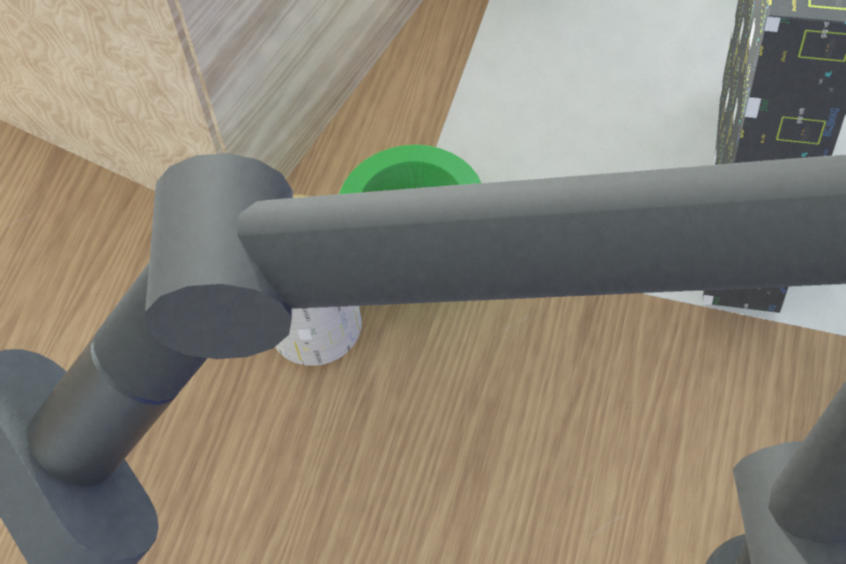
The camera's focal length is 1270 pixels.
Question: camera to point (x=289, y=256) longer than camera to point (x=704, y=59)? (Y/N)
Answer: N

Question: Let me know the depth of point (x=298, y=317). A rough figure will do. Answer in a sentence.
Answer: From where the picture was taken, point (x=298, y=317) is about 839mm away.

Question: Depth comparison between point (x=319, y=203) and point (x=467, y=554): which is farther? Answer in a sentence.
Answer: Of point (x=319, y=203) and point (x=467, y=554), the camera is farther from point (x=467, y=554).

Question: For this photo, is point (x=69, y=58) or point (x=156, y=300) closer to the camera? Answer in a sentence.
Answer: Between point (x=69, y=58) and point (x=156, y=300), the one more in the foreground is point (x=156, y=300).

